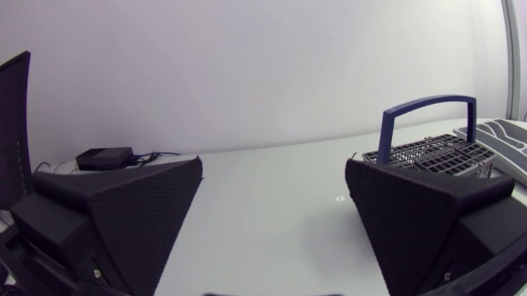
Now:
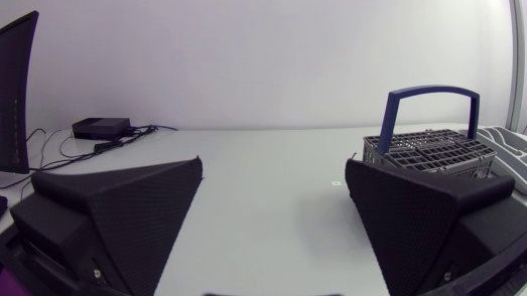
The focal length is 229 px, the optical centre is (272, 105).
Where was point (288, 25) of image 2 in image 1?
[280, 41]
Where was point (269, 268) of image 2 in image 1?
[280, 288]
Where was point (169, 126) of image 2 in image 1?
[172, 151]
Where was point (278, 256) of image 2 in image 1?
[288, 276]
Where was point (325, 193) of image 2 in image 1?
[330, 209]
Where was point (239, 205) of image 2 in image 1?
[247, 229]
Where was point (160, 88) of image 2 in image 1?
[160, 114]
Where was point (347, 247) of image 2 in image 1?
[353, 262]
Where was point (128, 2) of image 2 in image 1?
[119, 31]
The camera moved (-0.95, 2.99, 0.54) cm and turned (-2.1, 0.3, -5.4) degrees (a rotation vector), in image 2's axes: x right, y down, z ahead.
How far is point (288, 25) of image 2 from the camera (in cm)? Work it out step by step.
In image 1: (280, 41)
Lens distortion: small
With the camera's turn undone = (280, 41) rotated by (2.1, -0.3, 5.4) degrees = (285, 33)
Disparity in y = 33 - 25 = 8 px, too small to triangulate
Depth by eye ≈ 74.2 cm
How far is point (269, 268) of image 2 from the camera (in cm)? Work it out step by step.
In image 1: (280, 288)
Lens distortion: too large to triangulate
Depth by eye ≈ 23.5 cm
